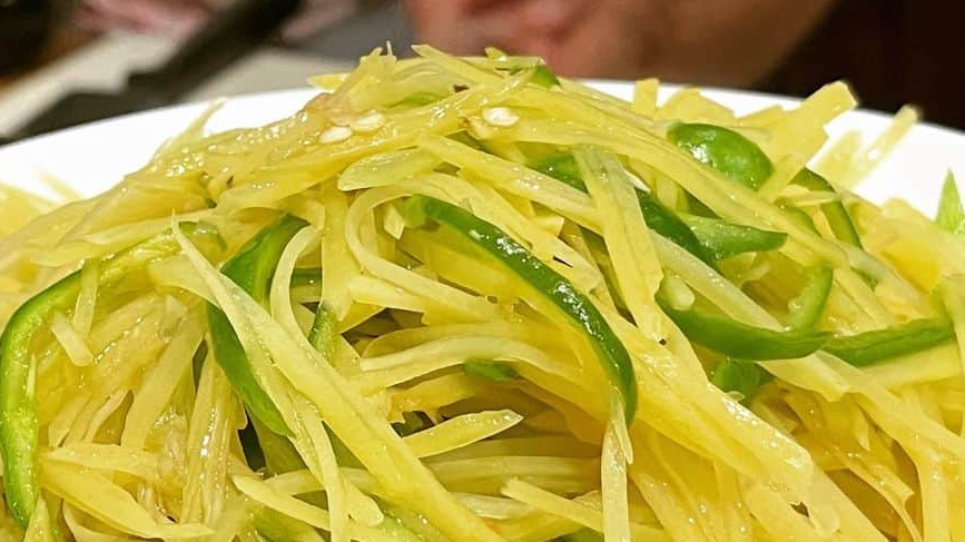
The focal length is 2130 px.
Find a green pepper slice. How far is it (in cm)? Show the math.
Position in the image: (21, 368)
Edge pixels: (5, 499), (158, 234)
Apparent size = sqrt((158 - 5)^2 + (499 - 234)^2) = 306 px
Real size ≈ 6.1 cm
Distance from the camera = focal length * real size / apparent size = 2130 * 6.1 / 306 = 42.5 cm
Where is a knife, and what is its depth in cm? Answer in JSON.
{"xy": [186, 59], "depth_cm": 82.9}
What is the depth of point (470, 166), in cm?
42.5
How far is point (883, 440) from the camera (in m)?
0.43
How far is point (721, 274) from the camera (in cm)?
42.6
